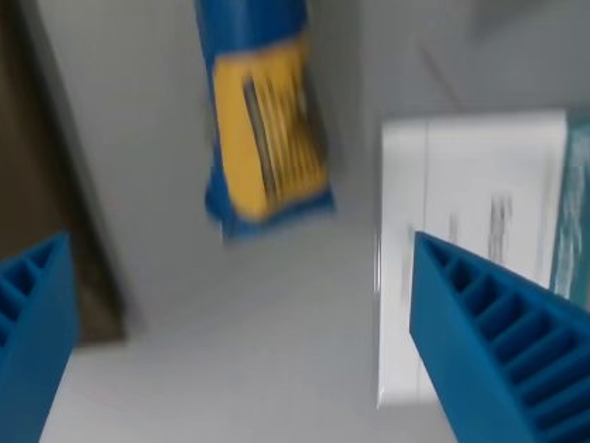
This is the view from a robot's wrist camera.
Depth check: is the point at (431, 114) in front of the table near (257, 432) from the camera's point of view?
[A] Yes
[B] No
A

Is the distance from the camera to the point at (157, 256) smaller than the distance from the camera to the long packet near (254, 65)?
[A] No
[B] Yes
A

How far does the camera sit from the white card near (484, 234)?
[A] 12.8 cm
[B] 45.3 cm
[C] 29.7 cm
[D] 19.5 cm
C

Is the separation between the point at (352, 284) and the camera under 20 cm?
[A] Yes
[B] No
B

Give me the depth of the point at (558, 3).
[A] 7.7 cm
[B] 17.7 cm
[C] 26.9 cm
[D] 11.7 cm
C

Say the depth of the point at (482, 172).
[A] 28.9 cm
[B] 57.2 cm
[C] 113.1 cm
A

